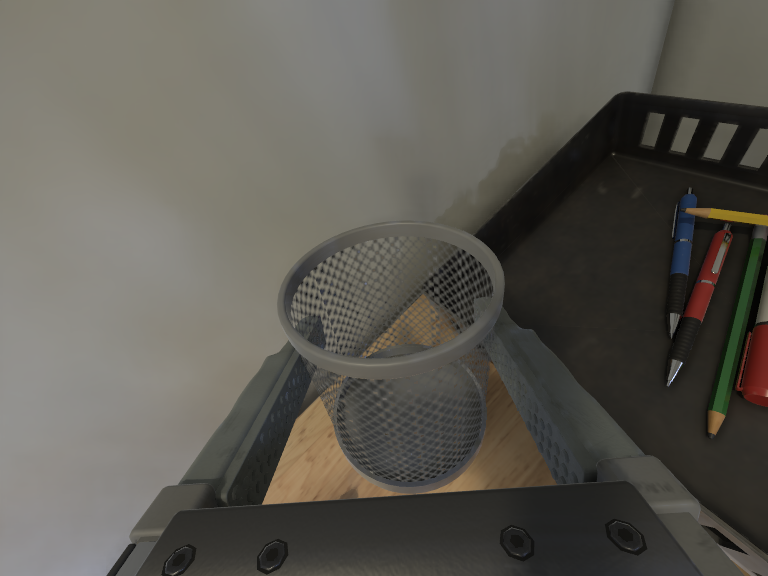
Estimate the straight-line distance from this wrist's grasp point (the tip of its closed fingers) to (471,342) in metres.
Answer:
0.077

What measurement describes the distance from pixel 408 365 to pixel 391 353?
0.398 feet

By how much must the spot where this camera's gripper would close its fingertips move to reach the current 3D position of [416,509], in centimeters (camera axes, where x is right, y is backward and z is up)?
(-0.2, 11.4, -1.9)

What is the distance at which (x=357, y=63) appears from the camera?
0.190m

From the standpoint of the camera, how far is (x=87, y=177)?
14.6 cm

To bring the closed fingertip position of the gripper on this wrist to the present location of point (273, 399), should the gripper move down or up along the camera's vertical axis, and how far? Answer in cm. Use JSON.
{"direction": "down", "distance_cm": 1.9}

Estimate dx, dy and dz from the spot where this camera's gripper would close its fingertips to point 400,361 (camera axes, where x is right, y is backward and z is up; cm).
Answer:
(-0.3, 8.0, -0.3)

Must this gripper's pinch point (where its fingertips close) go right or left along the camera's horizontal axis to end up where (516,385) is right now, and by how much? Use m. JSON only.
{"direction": "right", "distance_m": 0.036}

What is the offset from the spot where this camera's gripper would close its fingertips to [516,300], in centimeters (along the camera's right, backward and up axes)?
(11.0, -11.7, 0.6)

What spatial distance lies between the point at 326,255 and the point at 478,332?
3.10 inches

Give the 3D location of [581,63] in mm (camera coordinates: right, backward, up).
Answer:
(193, -314, 219)

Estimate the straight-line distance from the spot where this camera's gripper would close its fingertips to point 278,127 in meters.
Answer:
0.128

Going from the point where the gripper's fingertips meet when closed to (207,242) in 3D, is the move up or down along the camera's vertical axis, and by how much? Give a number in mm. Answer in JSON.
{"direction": "up", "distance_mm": 45}

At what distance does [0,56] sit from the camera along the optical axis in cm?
11.6

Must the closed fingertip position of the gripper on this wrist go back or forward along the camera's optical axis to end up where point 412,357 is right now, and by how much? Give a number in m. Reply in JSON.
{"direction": "back", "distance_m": 0.079}

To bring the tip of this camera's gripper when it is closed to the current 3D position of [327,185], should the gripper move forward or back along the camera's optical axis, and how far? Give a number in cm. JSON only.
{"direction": "forward", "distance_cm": 5.2}

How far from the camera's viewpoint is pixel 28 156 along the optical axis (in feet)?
0.433

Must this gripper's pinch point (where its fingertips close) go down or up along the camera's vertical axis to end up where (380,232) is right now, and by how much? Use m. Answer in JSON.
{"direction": "up", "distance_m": 0.043}

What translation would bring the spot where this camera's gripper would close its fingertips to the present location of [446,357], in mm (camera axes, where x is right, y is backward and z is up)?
(10, 77, -2)

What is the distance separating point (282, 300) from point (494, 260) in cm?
7.7
